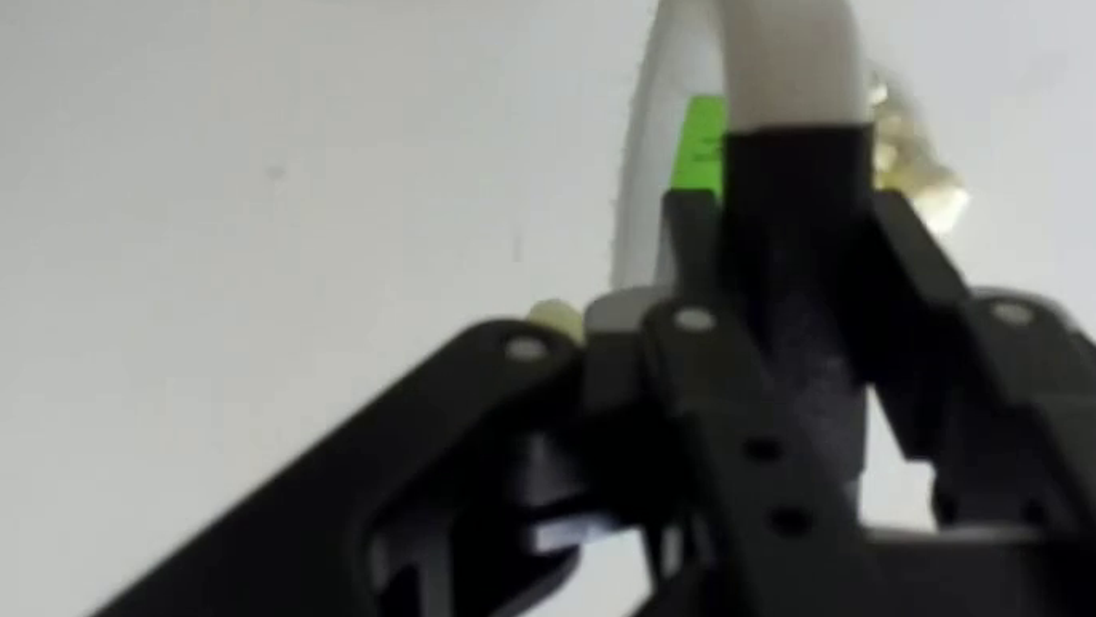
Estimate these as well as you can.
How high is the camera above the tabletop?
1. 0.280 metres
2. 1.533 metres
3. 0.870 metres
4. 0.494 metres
1.
